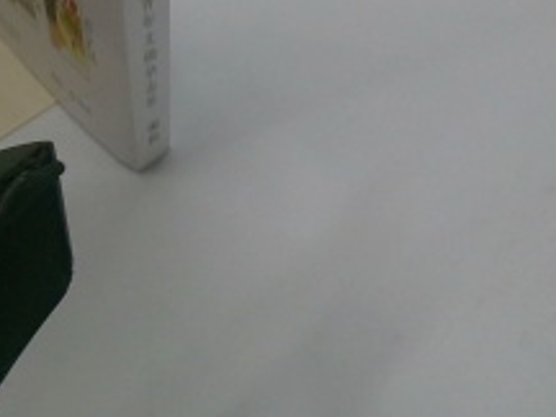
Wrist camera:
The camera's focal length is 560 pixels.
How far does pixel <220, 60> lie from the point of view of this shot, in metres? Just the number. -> 0.239
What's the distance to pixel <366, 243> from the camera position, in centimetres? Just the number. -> 19.6
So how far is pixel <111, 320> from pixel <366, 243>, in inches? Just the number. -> 3.5
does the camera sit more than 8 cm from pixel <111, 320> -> Yes.
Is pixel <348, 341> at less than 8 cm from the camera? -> No.
